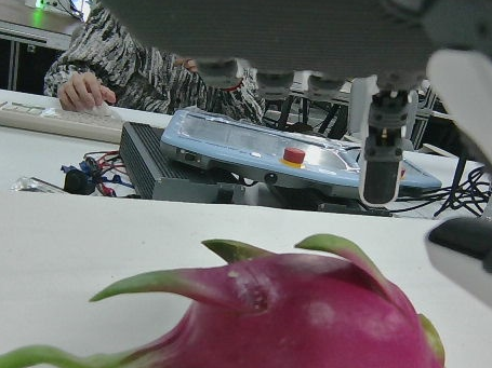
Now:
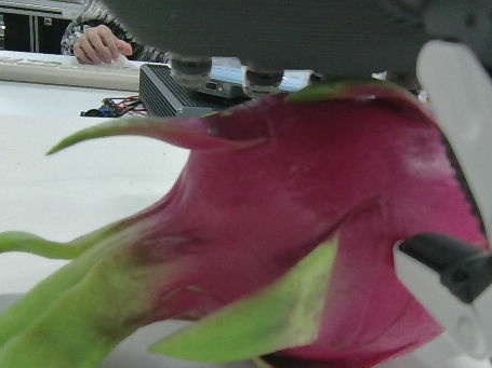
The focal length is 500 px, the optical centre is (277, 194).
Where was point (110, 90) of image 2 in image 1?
[91, 140]
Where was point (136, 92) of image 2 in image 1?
[116, 145]
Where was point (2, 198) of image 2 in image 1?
out of view
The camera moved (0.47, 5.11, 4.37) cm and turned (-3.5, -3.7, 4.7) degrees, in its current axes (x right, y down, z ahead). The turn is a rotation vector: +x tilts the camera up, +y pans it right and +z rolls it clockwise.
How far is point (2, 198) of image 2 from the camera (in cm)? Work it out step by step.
In image 1: out of view, so can't triangulate
Estimated depth ≈ 27.5 cm
